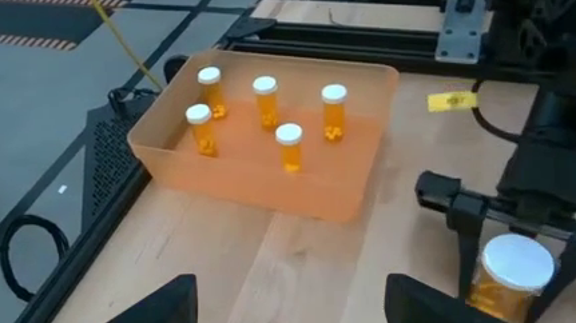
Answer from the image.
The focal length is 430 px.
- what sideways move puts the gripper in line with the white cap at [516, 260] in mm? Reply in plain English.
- 175 mm right to line up with the white cap at [516, 260].
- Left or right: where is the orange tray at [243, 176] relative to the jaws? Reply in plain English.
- Left, that's it.
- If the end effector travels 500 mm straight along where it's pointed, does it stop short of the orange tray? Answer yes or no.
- No
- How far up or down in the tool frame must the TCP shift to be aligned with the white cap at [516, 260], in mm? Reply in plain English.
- The up/down move of the end effector in its own frame that lines it up with the white cap at [516, 260] is 76 mm down.
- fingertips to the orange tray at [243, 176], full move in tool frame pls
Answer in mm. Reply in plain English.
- The TCP reaches the orange tray at [243, 176] after a tool-frame translation of 22 mm left, 49 mm down and 315 mm forward.
